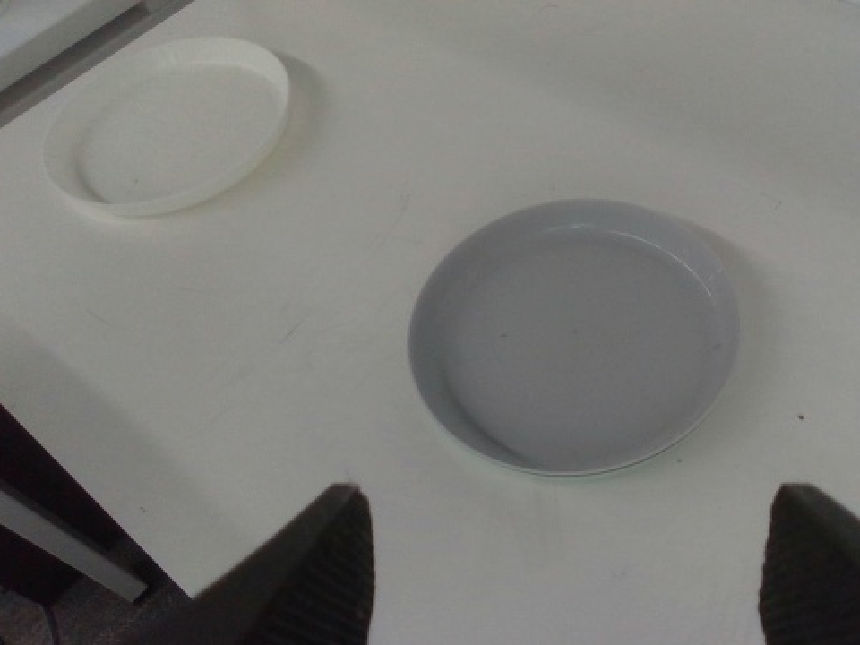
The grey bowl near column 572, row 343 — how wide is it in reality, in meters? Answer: About 0.178 meters, judging by the image.
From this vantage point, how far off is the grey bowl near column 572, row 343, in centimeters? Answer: Roughly 44.9 centimeters.
